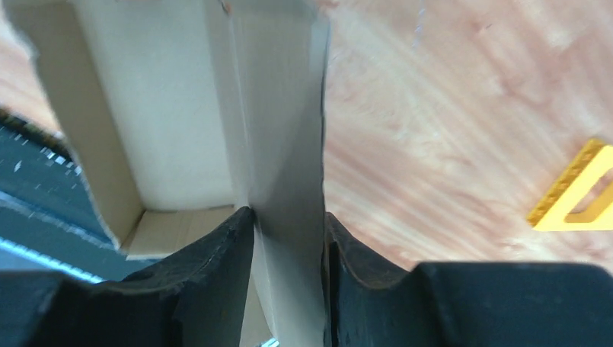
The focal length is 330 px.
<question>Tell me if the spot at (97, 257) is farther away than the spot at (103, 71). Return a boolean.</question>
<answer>true</answer>
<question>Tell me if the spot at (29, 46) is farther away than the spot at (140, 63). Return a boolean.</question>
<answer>false</answer>
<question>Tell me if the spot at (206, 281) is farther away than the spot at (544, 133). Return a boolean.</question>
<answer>false</answer>
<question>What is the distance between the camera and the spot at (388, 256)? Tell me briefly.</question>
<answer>0.353 meters or so.</answer>
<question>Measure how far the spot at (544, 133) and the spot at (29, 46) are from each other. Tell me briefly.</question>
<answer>roughly 0.380 meters</answer>
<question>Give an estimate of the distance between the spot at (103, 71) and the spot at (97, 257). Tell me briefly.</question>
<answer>Best guess: 0.193 meters.</answer>
